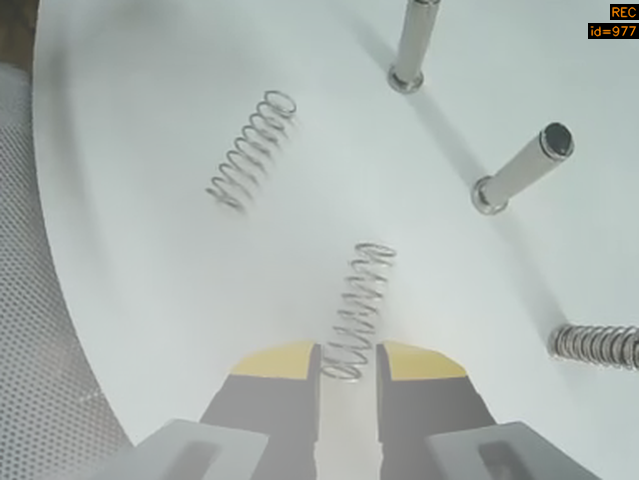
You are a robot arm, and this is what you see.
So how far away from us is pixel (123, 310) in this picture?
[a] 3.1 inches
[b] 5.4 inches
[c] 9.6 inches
b
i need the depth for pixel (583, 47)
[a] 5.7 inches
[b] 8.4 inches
a
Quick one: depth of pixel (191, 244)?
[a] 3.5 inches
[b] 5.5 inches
b
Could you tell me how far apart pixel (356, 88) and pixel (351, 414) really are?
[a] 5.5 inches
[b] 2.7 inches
a
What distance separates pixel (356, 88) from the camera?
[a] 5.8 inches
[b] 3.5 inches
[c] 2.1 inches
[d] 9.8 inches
a
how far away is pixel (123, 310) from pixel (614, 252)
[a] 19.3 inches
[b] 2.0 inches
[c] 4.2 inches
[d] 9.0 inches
d
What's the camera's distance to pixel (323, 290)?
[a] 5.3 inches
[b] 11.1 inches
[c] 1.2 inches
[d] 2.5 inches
a
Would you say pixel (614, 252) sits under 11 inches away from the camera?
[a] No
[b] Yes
b
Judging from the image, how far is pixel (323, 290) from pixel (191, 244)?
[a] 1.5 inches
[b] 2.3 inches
b
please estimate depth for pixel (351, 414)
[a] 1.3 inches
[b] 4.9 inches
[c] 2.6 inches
b
